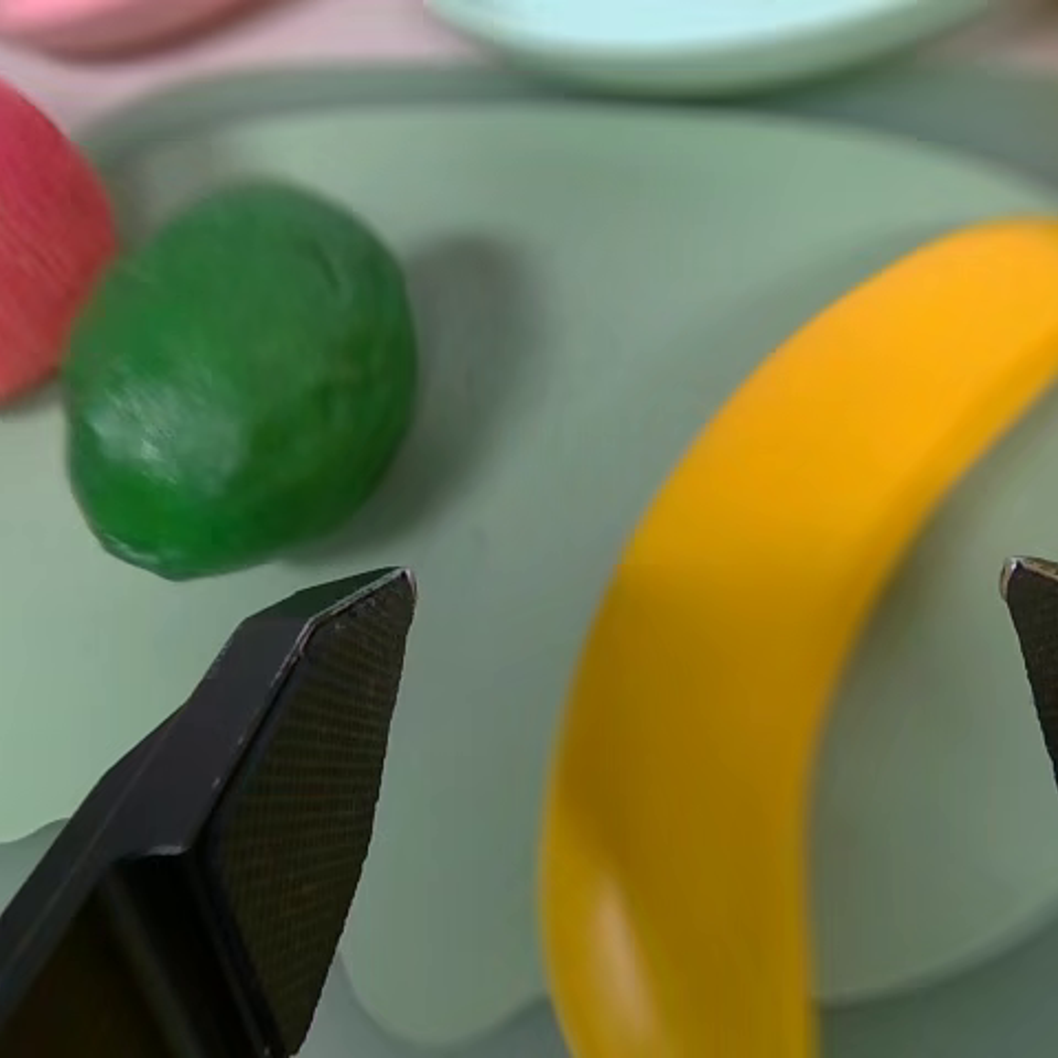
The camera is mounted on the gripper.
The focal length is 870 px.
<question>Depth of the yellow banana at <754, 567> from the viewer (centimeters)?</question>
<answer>12.2 cm</answer>
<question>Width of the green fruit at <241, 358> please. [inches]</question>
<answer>2.2 in</answer>
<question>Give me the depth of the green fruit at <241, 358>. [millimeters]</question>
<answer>135 mm</answer>
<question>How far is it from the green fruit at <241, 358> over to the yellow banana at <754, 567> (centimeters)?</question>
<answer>8.5 cm</answer>
